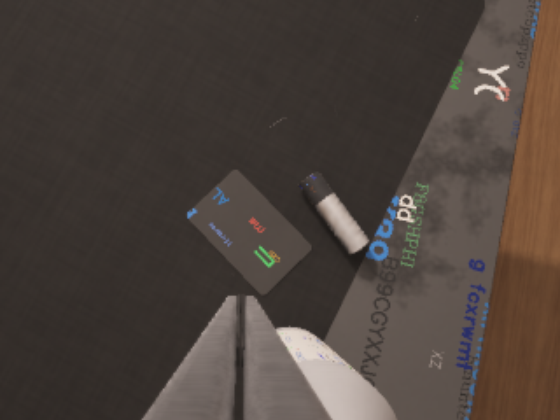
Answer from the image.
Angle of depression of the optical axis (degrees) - 80°
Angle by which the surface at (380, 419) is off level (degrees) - 62°
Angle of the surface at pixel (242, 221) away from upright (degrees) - 90°
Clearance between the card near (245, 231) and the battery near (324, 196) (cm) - 2 centimeters
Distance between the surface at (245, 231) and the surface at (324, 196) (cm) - 6 centimeters
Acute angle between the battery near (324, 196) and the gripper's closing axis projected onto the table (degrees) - 53°
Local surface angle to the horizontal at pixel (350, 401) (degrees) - 62°
